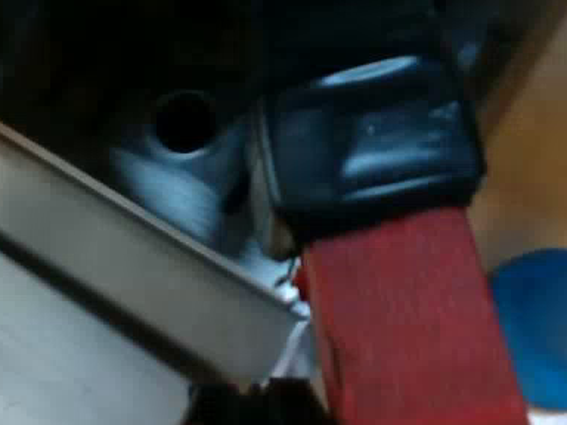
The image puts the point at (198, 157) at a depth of 248 mm.
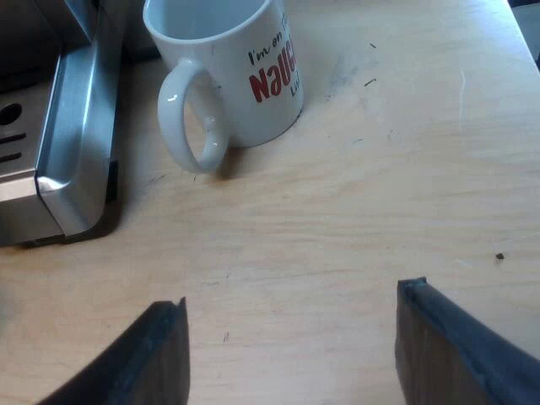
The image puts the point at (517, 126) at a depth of 325 mm.
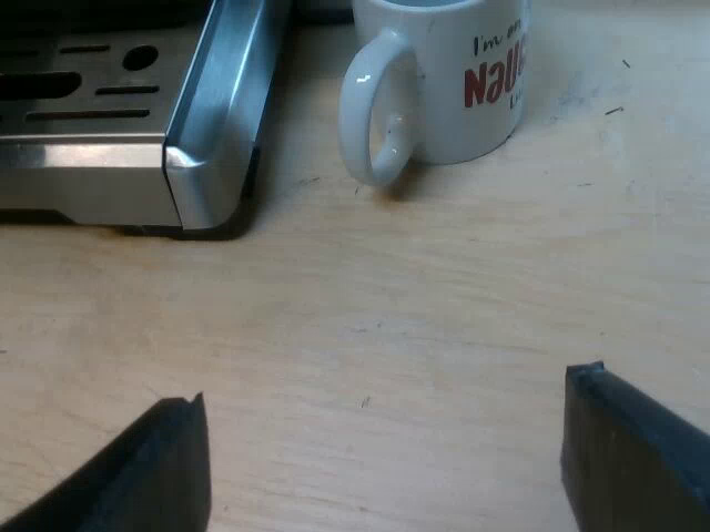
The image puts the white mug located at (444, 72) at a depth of 304 mm.
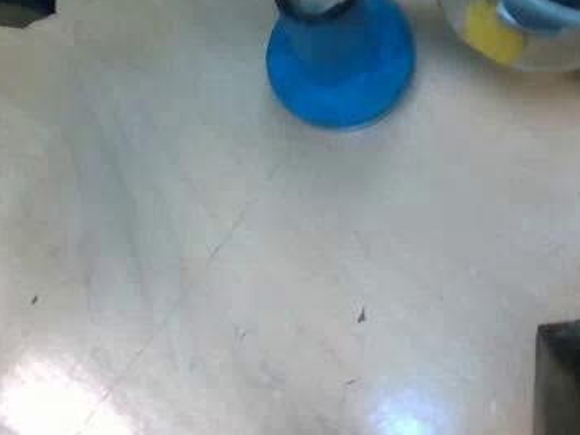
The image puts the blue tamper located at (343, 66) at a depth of 318 mm.
